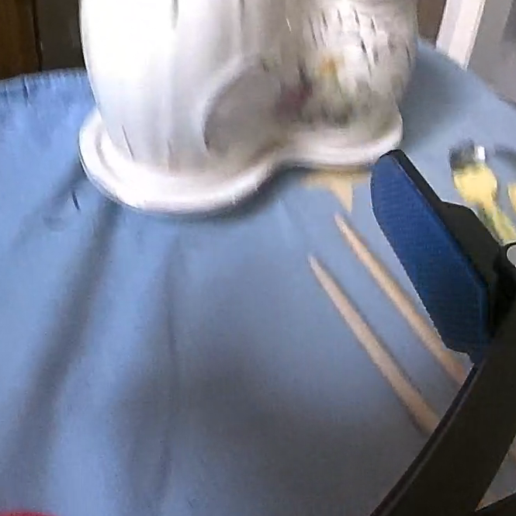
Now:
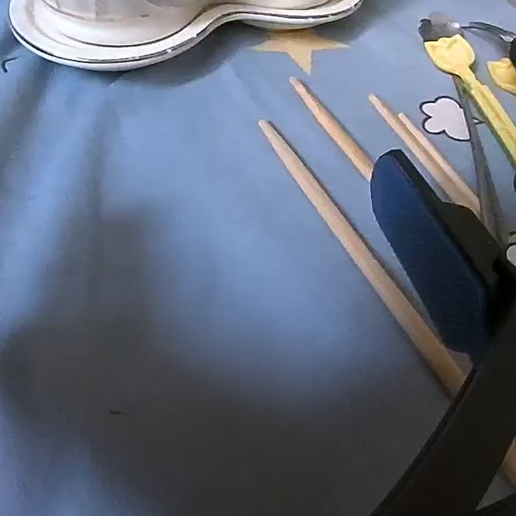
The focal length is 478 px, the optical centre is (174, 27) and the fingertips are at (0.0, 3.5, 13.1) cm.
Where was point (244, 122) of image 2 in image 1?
[295, 259]
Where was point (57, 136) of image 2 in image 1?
[130, 270]
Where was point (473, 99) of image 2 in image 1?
[493, 226]
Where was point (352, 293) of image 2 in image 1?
[384, 399]
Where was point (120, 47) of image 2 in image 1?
[189, 194]
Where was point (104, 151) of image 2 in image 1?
[174, 289]
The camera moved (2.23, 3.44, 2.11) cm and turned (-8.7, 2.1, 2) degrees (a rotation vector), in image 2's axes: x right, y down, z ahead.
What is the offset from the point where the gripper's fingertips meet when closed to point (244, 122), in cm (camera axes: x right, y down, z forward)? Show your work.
In image 1: (295, 259)
Lens distortion: too large to triangulate
Estimated depth ≈ 18.8 cm
Right of the camera = (x - centre x) * depth / focal length = (244 - 174) * 18.8 / 478 = 2.8 cm
Down from the camera = (y - centre y) * depth / focal length = (122 - 27) * 18.8 / 478 = 3.7 cm
Offset = (right, down, depth) - fingertips = (2.8, 3.7, 18.8) - (0.0, 3.5, 13.1) = (2.8, 0.2, 5.7) cm
Between the fingers? no
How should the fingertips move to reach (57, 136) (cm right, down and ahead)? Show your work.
In image 1: (130, 270)
Lens distortion: large, but it mostly cancels out here
Corrected for the turn = (130, 270) rotated by (8.7, -2.1, -2) degrees = (122, 187)
Shift in x = 122 - 57 = 65 px
Pixels from centre = 122 - 174 = -52 px
Depth = (focal length * move right - pixels from centre * move ahead) / shift = (478 * 2.23 - (-52) * 2.11) / 65 = (1065.94 - (-109.72)) / 65 = 1175.66 / 65 = 18.1 cm
Right of the camera ≈ -4.6 cm
Down from the camera ≈ 4.3 cm
Offset = (right, down, depth) - fingertips = (-4.6, 4.3, 18.1) - (0.0, 3.5, 13.1) = (-4.6, 0.8, 5.0) cm
Between the fingers? no
